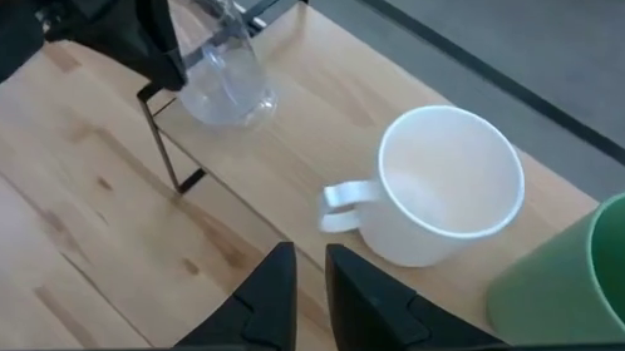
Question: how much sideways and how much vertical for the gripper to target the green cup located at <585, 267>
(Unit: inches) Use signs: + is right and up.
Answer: [4.9, -1.6]

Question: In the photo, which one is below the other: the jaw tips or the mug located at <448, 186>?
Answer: the jaw tips

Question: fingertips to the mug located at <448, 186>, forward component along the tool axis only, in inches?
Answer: 6.4

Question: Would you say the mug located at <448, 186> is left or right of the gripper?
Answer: right

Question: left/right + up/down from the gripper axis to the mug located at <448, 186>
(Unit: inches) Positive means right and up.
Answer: [4.0, -1.5]

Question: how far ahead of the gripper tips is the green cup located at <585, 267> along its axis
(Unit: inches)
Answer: 2.5

